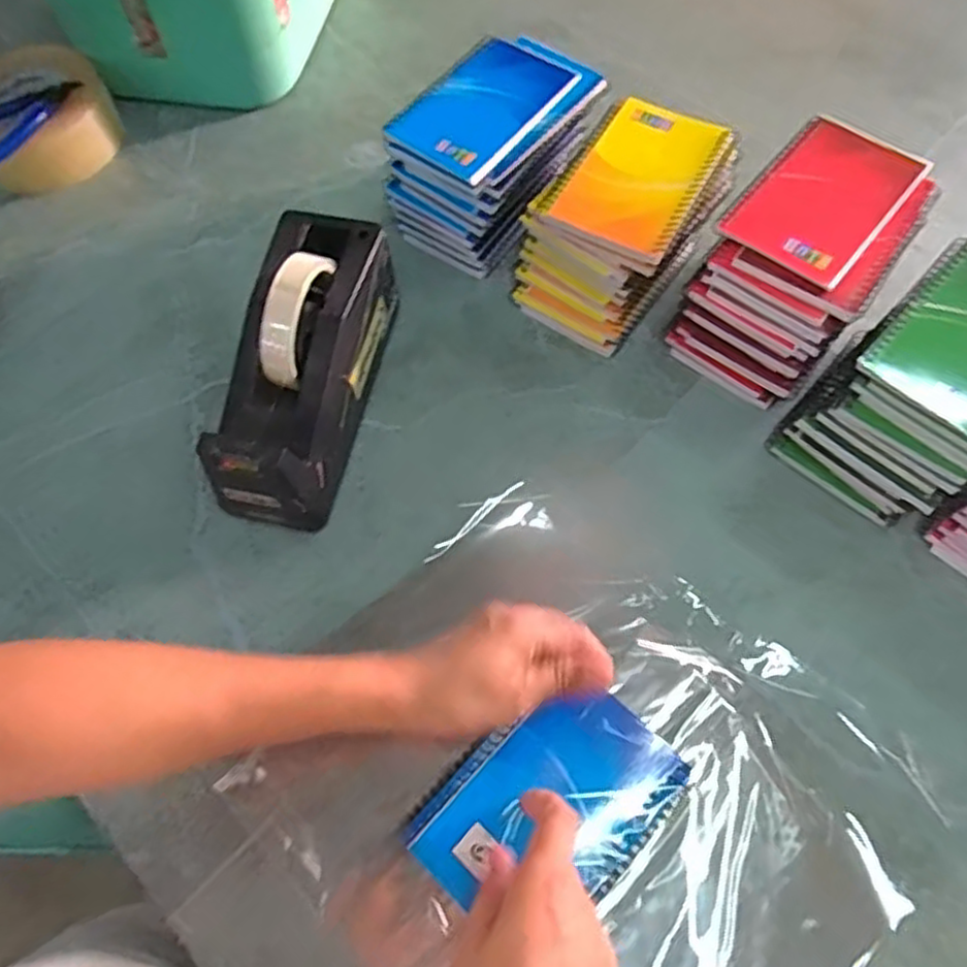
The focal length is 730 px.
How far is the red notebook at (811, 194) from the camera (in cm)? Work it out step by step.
Edges: (719, 232), (930, 163)
Physical size: about 15.0 cm
Apparent size = sqrt((930 - 719)^2 + (232 - 163)^2) = 222 px
Distance = focal length * physical size / apparent size = 730 * 15.0 / 222 = 49.3 cm
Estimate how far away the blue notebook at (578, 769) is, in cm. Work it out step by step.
Edges: (640, 719), (456, 905)
Physical size: about 13.7 cm
Apparent size = sqrt((640 - 456)^2 + (905 - 719)^2) = 262 px
Distance = focal length * physical size / apparent size = 730 * 13.7 / 262 = 38.2 cm
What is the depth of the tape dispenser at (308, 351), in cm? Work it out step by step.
Edges: (351, 218), (249, 520)
Physical size: about 21.7 cm
Apparent size = sqrt((351 - 249)^2 + (520 - 218)^2) = 319 px
Distance = focal length * physical size / apparent size = 730 * 21.7 / 319 = 49.7 cm
